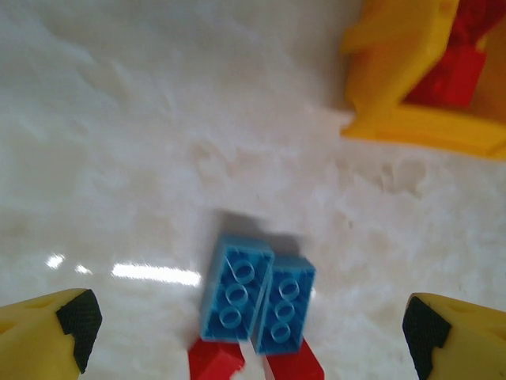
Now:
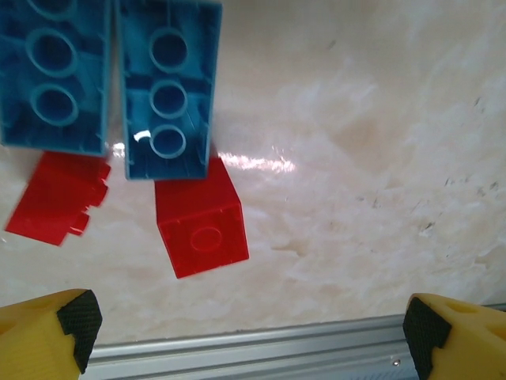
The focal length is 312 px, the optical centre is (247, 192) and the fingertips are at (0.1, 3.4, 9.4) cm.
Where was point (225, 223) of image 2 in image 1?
out of view
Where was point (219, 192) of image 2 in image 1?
[307, 364]
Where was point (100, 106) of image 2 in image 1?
[251, 316]
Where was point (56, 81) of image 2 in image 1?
[234, 306]
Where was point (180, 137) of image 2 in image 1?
[287, 330]
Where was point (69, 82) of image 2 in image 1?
[240, 306]
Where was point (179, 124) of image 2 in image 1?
[287, 323]
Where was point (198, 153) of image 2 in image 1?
[294, 337]
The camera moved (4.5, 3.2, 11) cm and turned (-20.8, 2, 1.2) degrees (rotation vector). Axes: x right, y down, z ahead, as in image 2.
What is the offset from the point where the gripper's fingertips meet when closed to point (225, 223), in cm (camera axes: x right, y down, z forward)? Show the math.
Same point in image 1: out of view, so can't triangulate
Estimated depth ≈ 12.2 cm
Right of the camera = (x − centre x) × depth ÷ focal length = (225 − 247) × 12.2 ÷ 312 = -0.9 cm
Down from the camera = (y − centre y) × depth ÷ focal length = (223 − 192) × 12.2 ÷ 312 = 1.2 cm
Offset = (right, down, depth) − fingertips = (-0.9, 1.2, 12.2) − (0.1, 3.4, 9.4) = (-1.0, -2.2, 2.8) cm
Between the fingers? no
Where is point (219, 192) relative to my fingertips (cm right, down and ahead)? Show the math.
Same point in image 1: (307, 364)
Lens distortion: small
Without the rotation = (307, 364) rotated by (20.8, -2, -1.2) degrees = (292, 235)
Parallax in x = 292 − 219 = 73 px
Pixels from centre = 292 − 247 = 45 px
Depth = (focal length × move right − pixels from centre × move ahead) ÷ parallax = (312 × 4.5 − 45 × 11) ÷ 73 = (1404 − 495) ÷ 73 = 909 ÷ 73 = 12.5 cm
Right of the camera = (x − centre x) × depth ÷ focal length = (219 − 247) × 12.5 ÷ 312 = -1.1 cm
Down from the camera = (y − centre y) × depth ÷ focal length = (192 − 192) × 12.5 ÷ 312 = 0.0 cm
Offset = (right, down, depth) − fingertips = (-1.1, 0.0, 12.5) − (0.1, 3.4, 9.4) = (-1.2, -3.4, 3.1) cm
Between the fingers? no
